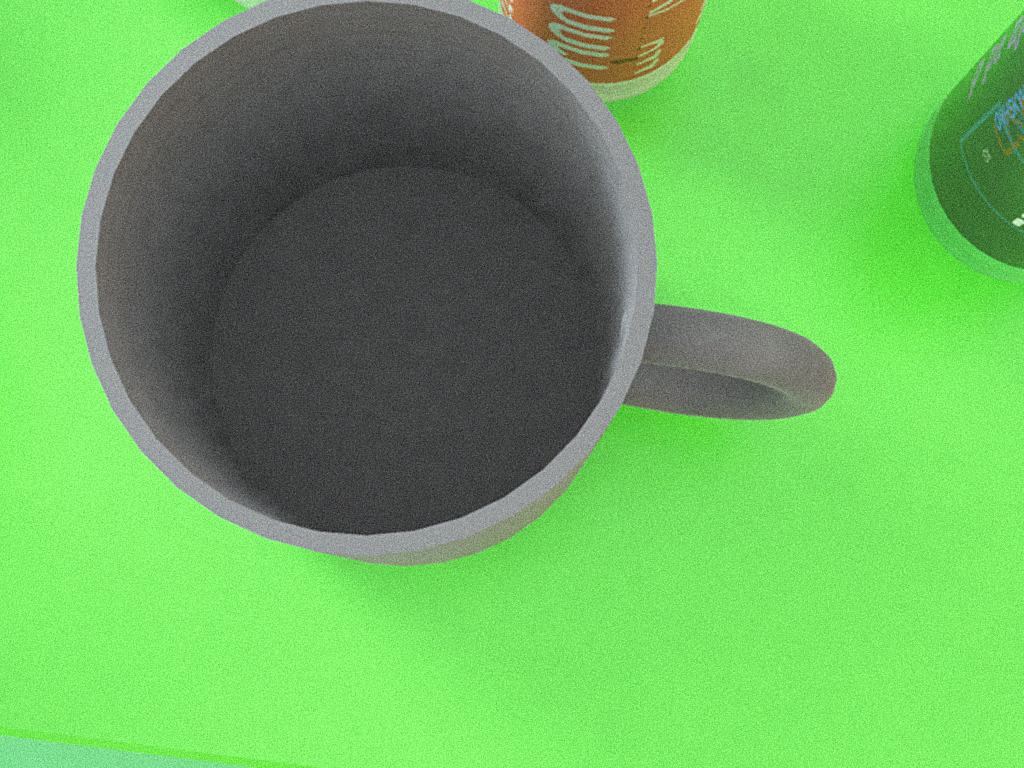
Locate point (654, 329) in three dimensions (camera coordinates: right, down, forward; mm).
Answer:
(23, -9, 291)

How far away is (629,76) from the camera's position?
37.8 centimetres

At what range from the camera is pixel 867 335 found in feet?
1.28

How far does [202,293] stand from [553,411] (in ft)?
0.25

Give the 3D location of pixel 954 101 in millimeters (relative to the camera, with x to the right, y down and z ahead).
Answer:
(88, -56, 363)

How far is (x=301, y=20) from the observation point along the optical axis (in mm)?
285

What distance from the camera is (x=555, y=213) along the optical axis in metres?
0.37

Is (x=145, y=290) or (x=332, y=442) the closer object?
(x=145, y=290)

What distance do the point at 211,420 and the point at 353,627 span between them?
5.4 centimetres

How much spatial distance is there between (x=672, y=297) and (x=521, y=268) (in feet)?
0.11

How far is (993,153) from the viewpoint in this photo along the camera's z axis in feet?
1.10

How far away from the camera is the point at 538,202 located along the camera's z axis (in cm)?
37.4

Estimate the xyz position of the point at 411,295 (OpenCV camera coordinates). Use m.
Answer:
(-0.021, -0.019, 0.387)

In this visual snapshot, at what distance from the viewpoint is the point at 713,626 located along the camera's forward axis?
0.38m

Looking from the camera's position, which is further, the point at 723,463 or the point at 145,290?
the point at 723,463

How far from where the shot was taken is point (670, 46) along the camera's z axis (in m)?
0.37

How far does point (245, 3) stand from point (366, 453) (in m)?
0.10

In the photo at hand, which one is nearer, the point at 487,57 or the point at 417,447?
the point at 487,57

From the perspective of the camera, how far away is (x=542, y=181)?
35.3cm

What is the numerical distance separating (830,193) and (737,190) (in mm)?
20

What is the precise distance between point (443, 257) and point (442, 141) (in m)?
0.03
